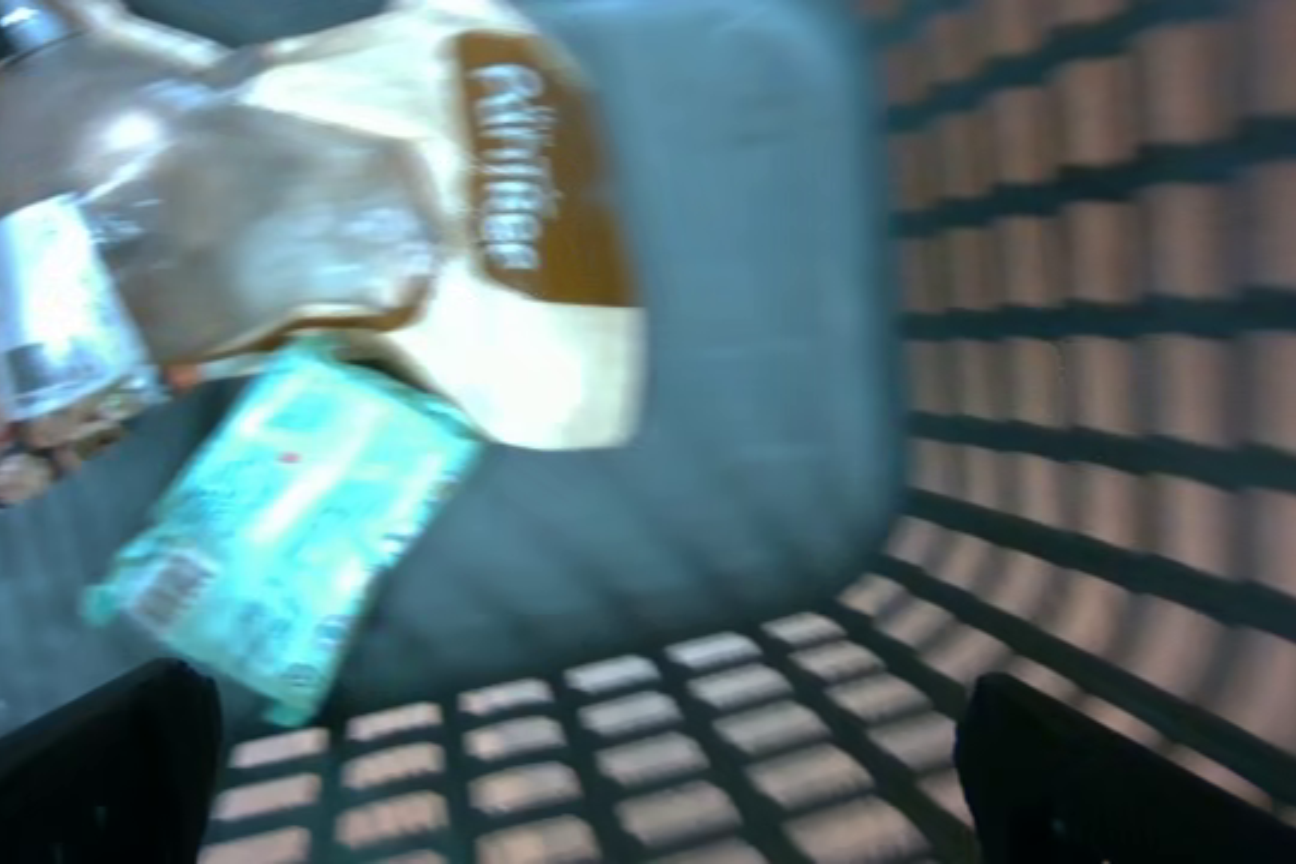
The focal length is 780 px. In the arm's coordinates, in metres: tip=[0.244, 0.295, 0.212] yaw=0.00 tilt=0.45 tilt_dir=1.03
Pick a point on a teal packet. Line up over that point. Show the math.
Teal packet: at (301, 502)
Going straight down, the gripper lands at: (454, 494)
Offset right in the picture ≈ -0.048 m
Offset up in the picture ≈ 0.002 m
Picture right, in the arm's axes = (cos(yaw), sin(yaw)) = (cos(0.00), sin(0.00)) = (1.000, 0.000)
Picture up, in the arm's axes = (-sin(yaw), cos(yaw)) = (0.000, 1.000)
Move = offset right * picture right + offset up * picture up = -0.048 * (1.000, 0.000) + 0.002 * (0.000, 1.000) = (-0.048, 0.002) m
Goal = tip + move = (0.244, 0.295) + (-0.048, 0.002) = (0.196, 0.297) m
Length of the move = sqrt((-0.048)^2 + 0.002^2) = 0.048 m
Lined up before moving (within 0.02 m)? 0.048 >= 0.02, so no
